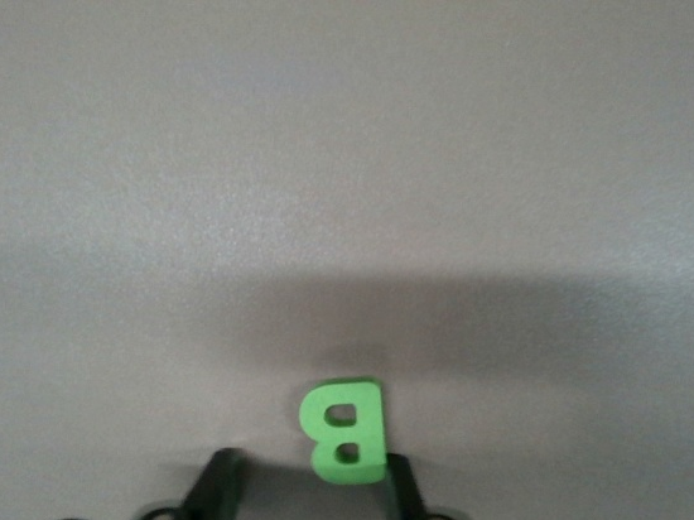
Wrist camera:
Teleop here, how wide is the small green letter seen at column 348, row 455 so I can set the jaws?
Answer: approximately 2.3cm
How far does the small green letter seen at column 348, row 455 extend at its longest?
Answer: approximately 3.2cm
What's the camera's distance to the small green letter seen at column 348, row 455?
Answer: approximately 15.2cm
